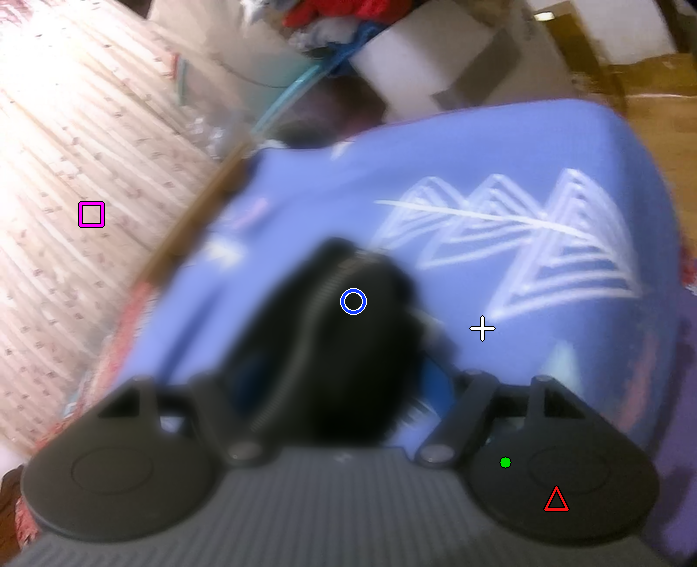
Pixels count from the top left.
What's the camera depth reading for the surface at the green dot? 4.9 centimeters
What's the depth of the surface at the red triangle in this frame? 3.6 centimeters
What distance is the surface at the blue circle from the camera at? 17.4 centimeters
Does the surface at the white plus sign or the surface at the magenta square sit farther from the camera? the surface at the magenta square
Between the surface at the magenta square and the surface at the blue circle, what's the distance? 148.8 centimeters
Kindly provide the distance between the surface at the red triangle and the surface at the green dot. 1.4 centimeters
